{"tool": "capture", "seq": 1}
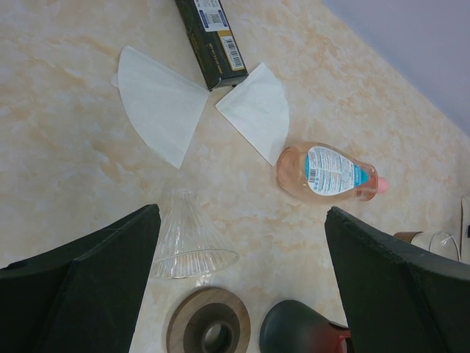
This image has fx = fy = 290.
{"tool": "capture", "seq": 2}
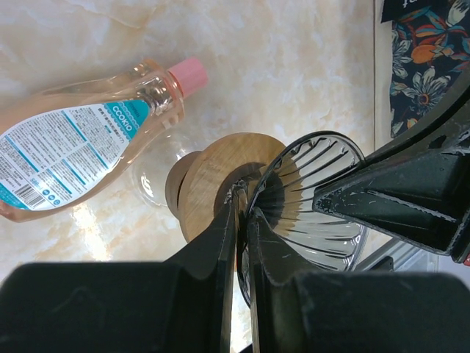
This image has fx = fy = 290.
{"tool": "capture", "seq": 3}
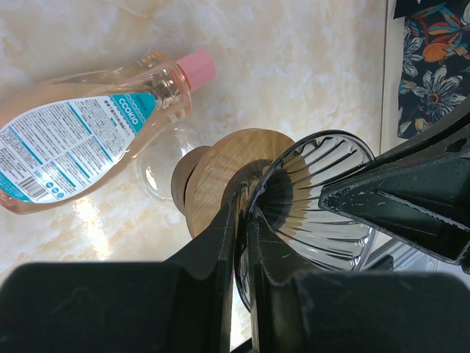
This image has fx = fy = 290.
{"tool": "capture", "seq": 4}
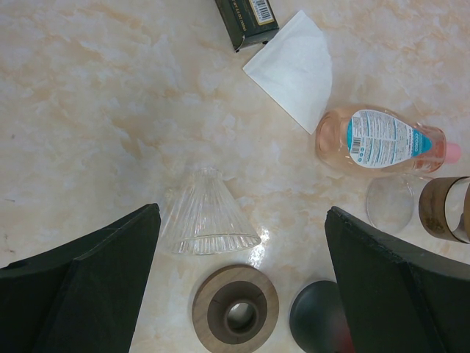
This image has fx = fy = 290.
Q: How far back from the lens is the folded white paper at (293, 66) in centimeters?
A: 35.6
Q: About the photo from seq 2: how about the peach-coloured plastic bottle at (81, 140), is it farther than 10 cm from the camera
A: yes
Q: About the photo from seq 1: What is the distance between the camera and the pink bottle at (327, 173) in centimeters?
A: 39.7
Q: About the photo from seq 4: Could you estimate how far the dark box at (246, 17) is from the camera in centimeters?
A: 30.3
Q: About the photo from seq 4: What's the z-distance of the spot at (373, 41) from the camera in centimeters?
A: 40.1
